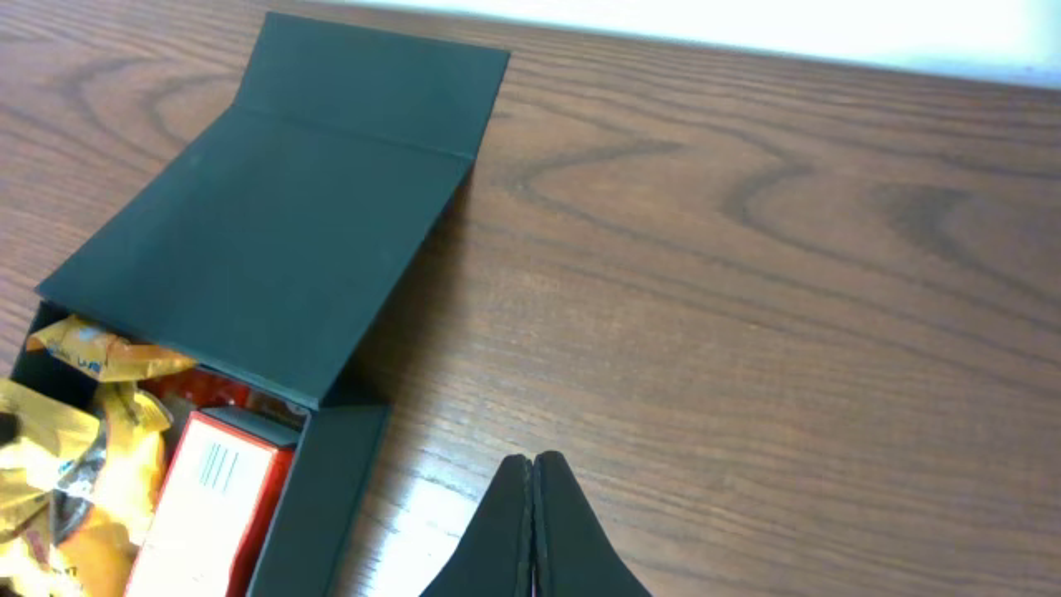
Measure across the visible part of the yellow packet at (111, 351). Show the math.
Physical span: about 2.5 cm
Edge pixels: (101, 379), (117, 336)
Apparent span = sqrt((117 - 101)^2 + (379 - 336)^2) = 46 px
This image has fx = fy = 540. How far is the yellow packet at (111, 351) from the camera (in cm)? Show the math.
Depth = focal length * physical span / apparent span = 540 * 2.5 / 46 = 29.3 cm
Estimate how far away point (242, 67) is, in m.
0.405
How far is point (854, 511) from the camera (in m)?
0.273
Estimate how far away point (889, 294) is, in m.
0.285
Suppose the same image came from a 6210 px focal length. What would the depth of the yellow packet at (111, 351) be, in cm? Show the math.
Depth = focal length * physical span / apparent span = 6210 * 2.5 / 46 = 337.5 cm
